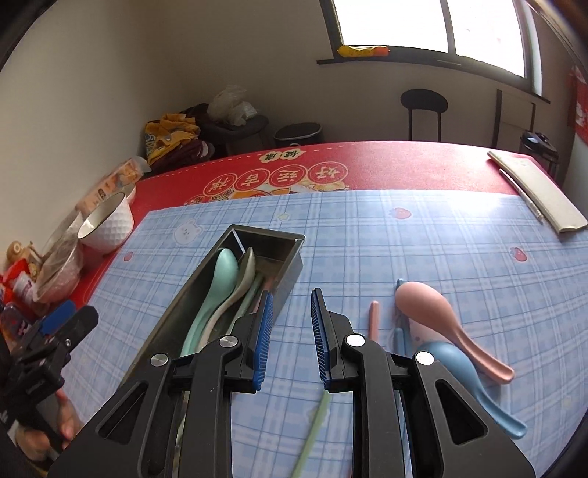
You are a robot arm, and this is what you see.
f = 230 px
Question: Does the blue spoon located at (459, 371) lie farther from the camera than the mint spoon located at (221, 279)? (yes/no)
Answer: no

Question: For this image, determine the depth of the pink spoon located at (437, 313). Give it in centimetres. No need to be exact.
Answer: That's 15 cm.

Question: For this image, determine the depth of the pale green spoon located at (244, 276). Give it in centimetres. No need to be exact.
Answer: About 22 cm from the camera.

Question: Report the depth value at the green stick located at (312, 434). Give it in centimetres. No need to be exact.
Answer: Roughly 13 cm from the viewpoint.

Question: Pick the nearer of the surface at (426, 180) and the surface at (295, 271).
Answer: the surface at (295, 271)

